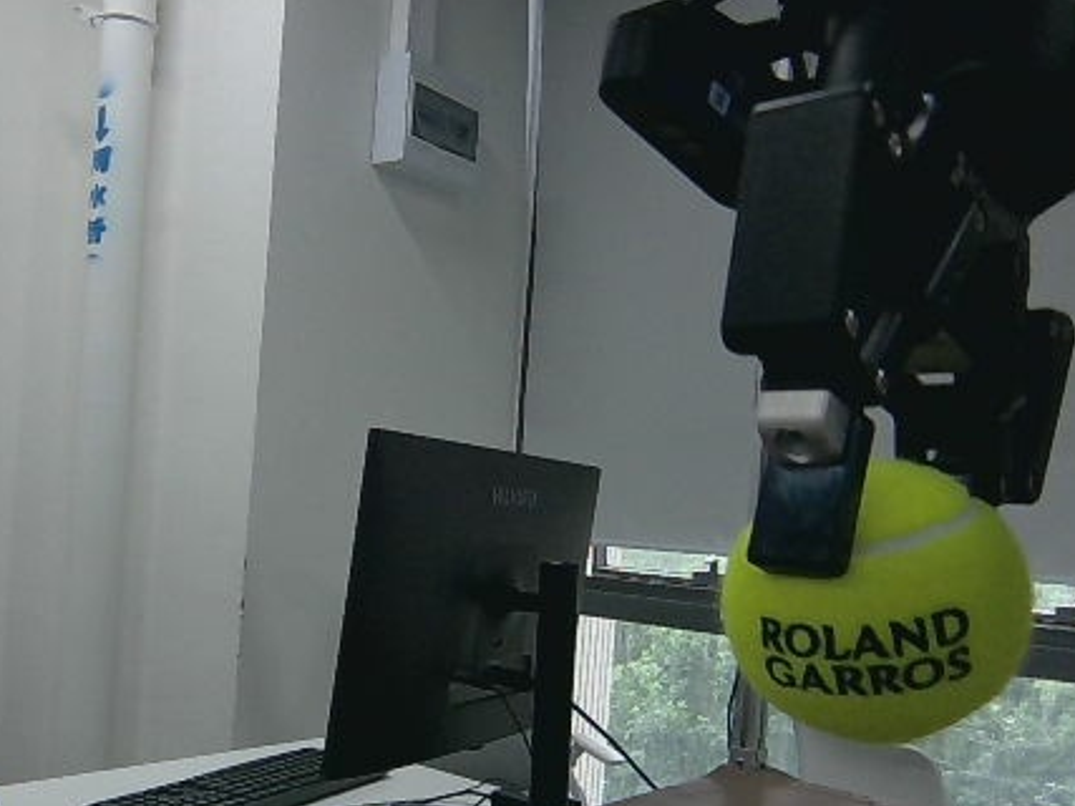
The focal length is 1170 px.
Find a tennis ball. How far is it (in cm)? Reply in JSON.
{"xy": [892, 651], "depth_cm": 25.0}
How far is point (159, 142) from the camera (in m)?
2.580
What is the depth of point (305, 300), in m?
2.484
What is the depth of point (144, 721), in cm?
255.1
